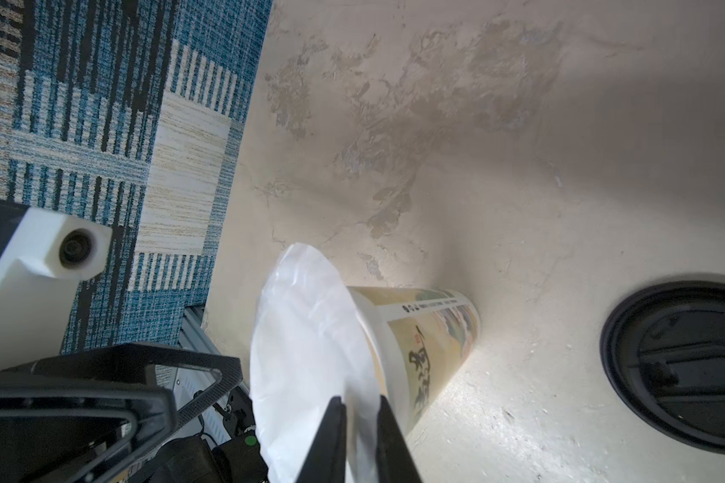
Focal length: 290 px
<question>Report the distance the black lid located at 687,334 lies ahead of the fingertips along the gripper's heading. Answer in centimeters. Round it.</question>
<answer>7 centimeters</answer>
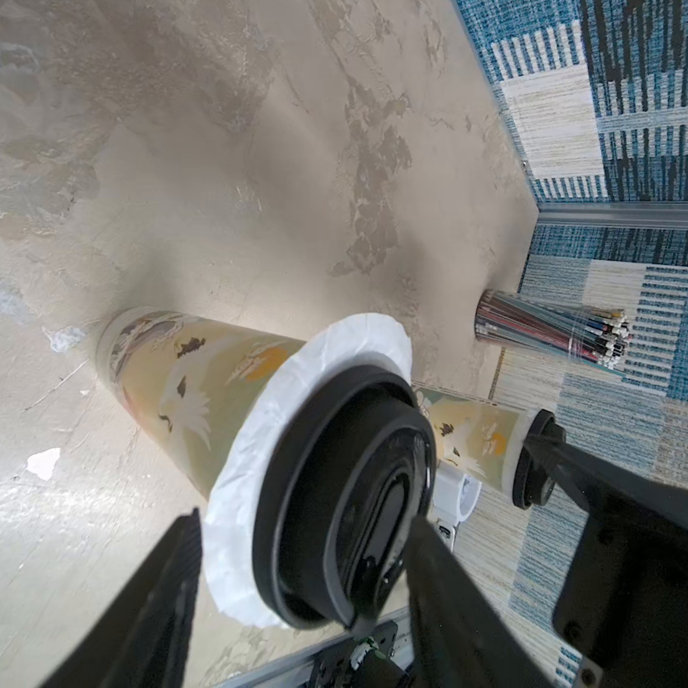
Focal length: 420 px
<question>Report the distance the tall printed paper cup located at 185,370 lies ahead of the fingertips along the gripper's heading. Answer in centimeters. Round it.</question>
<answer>8 centimeters</answer>
